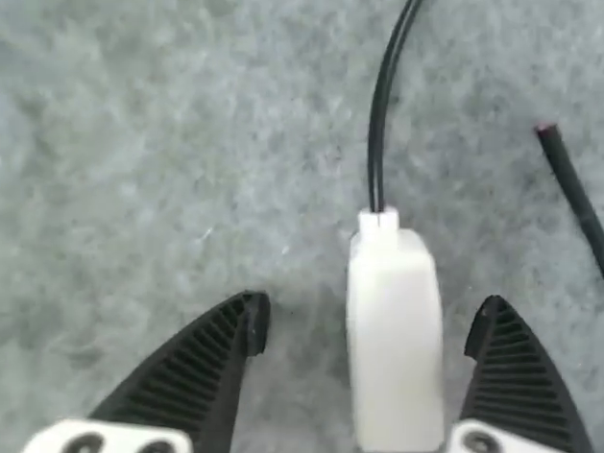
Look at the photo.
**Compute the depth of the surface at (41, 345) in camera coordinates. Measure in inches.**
I'd estimate 4.8 in.

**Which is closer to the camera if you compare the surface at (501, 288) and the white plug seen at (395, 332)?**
I'd say the white plug seen at (395, 332).

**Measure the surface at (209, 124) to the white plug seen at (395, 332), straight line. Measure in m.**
~0.075 m

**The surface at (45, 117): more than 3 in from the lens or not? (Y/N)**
Y

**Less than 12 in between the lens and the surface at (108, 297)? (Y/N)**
Y

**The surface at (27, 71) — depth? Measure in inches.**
Maybe 4.3 in.

